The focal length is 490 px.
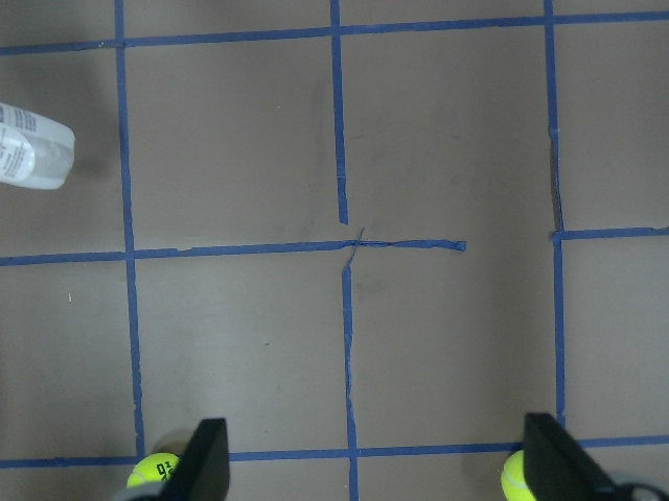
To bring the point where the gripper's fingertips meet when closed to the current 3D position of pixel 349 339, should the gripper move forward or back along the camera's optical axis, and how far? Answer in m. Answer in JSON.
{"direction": "forward", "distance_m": 0.394}

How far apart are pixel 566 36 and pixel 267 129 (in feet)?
1.146

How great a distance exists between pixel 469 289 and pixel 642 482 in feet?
0.990

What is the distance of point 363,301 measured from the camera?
0.553 meters

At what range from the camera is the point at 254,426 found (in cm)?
56.0

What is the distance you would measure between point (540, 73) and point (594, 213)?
0.168 meters

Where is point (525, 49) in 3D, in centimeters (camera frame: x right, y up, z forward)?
(21.1, 22.6, 53.9)

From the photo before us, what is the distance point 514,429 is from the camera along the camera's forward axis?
0.556m

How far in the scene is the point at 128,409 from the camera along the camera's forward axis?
560 millimetres

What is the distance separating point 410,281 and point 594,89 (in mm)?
297

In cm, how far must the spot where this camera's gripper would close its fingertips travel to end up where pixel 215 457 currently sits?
5.3

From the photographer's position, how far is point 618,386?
0.552m

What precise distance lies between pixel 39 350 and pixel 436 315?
45.9cm

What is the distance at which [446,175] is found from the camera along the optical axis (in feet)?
1.793

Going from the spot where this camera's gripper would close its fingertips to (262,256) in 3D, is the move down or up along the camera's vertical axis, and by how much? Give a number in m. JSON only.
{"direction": "up", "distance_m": 0.053}

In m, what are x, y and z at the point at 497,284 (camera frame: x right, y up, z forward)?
(0.183, -0.037, 0.550)

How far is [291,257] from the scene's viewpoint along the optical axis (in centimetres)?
55.2

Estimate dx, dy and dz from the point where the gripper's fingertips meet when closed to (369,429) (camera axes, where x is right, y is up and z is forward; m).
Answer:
(0.026, -0.147, 0.398)

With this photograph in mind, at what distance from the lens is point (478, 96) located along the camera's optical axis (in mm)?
542

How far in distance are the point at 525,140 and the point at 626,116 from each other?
116 mm

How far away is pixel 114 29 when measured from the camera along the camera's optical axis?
544 mm

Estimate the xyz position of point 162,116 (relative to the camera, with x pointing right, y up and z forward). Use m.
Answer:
(-0.196, 0.154, 0.548)
